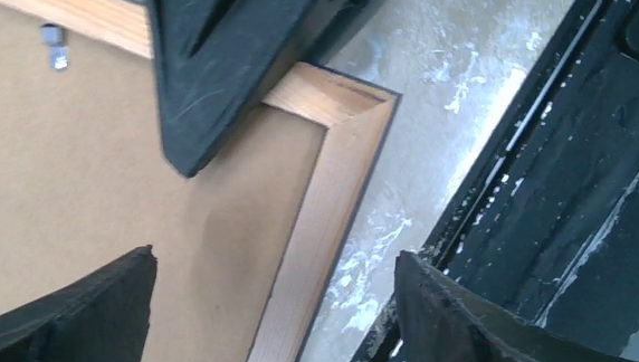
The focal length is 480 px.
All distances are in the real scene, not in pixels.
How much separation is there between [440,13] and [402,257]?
166mm

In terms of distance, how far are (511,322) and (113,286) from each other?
0.087m

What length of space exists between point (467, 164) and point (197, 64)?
177 mm

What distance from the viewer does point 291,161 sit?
0.271 metres

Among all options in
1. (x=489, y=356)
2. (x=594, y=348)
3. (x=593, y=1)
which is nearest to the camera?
(x=489, y=356)

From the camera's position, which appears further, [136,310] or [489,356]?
[136,310]

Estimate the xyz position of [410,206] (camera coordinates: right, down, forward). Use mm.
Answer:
(51, 14, 273)

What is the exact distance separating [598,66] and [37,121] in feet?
1.035

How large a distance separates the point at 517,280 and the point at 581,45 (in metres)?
0.134

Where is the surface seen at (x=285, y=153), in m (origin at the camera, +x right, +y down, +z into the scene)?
(-0.020, -0.015, 0.271)

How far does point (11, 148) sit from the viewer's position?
0.900 ft

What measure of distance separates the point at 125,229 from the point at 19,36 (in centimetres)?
12.6

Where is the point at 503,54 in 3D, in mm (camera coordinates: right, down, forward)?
(98, -68, 260)

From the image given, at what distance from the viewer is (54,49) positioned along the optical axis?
0.875ft

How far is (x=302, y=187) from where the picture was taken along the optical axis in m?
0.273

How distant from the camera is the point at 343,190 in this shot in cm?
27.3

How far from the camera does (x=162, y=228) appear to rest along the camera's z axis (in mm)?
278

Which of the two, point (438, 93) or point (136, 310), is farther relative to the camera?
point (438, 93)

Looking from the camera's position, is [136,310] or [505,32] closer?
[136,310]

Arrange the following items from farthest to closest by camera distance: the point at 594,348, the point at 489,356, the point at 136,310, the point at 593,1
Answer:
the point at 594,348
the point at 593,1
the point at 136,310
the point at 489,356

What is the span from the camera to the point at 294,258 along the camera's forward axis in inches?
10.99

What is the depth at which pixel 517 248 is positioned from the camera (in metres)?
0.276

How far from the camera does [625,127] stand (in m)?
0.263
